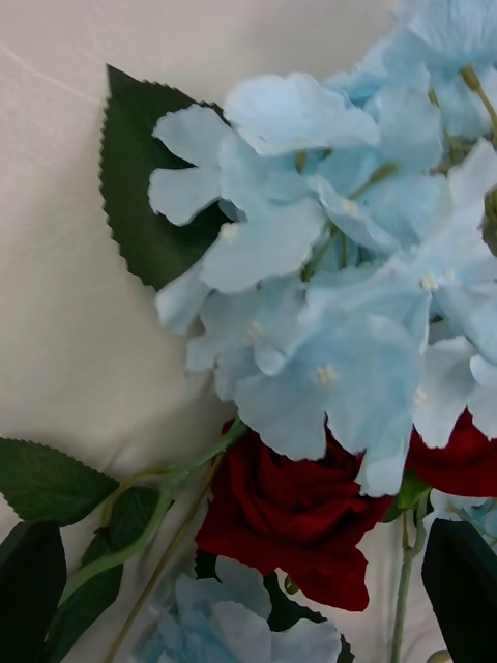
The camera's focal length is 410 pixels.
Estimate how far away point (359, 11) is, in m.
0.188
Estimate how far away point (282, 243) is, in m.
0.128
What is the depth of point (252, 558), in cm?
16.7
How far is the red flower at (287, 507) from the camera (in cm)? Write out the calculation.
Real size ≈ 7.2 cm
Endpoints: (214, 485), (367, 531)
Size in pixels = sqrt((367 - 214)^2 + (531 - 485)^2) = 160 px
Distance from the camera = focal length * real size / size in pixels = 410 * 7.2 / 160 = 18.4 cm
